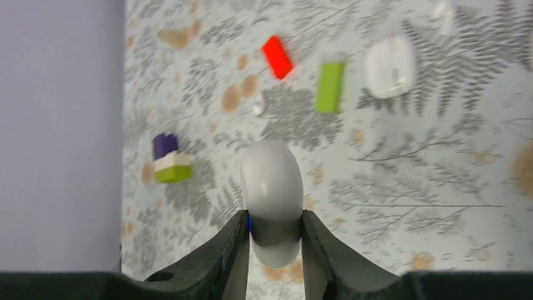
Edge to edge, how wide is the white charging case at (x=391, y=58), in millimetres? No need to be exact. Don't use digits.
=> forty-one millimetres
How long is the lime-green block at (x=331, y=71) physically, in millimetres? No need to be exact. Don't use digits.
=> fifty millimetres
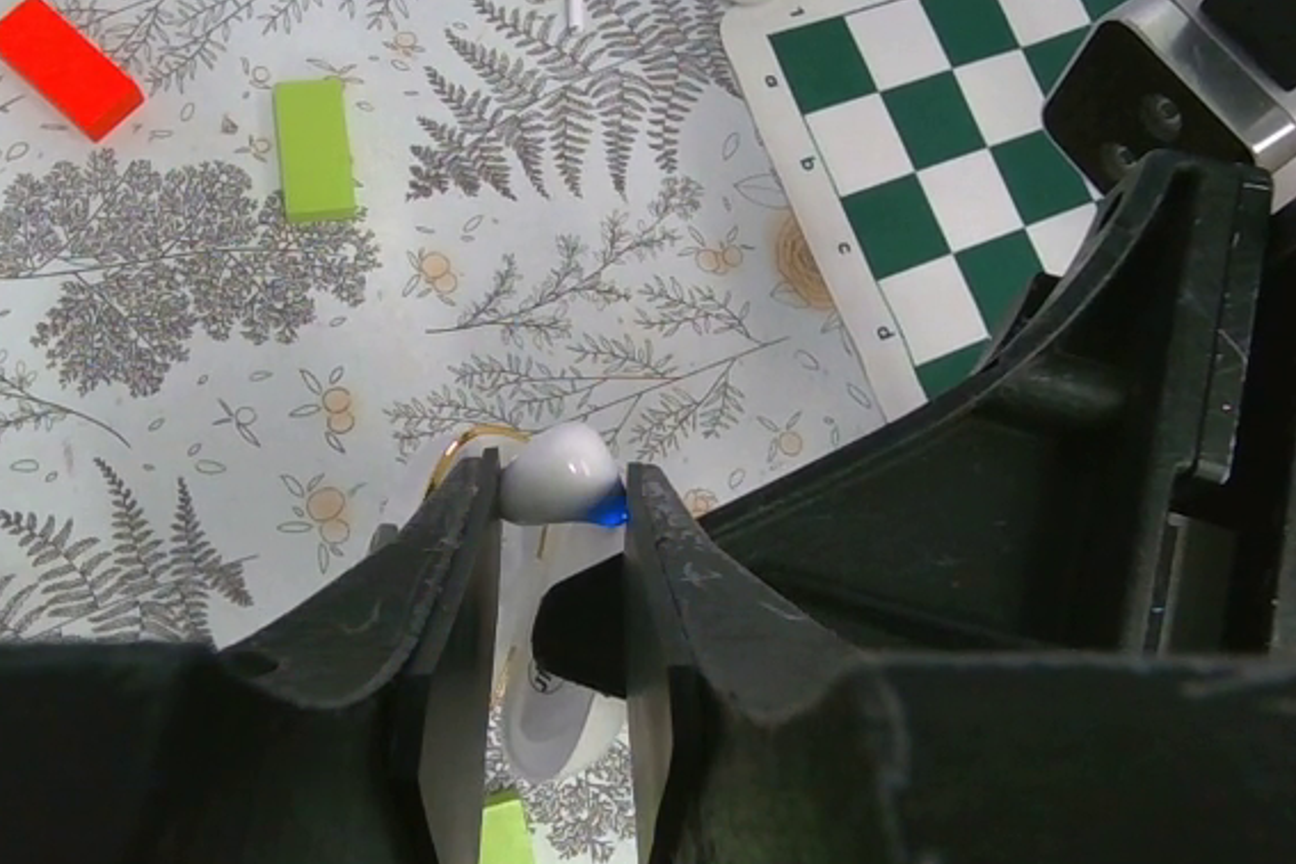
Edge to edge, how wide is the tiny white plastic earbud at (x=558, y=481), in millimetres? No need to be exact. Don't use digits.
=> sixteen millimetres
